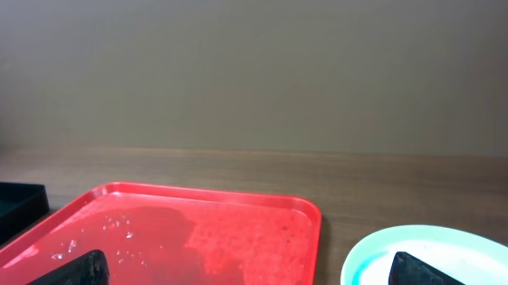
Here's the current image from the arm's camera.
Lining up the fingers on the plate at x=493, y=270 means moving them 25.2 cm to the right and 16.0 cm down.
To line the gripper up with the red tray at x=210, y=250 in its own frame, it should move 5.1 cm to the left and 19.2 cm down.
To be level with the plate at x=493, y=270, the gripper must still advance 15.5 cm.
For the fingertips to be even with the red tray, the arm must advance 21.9 cm.
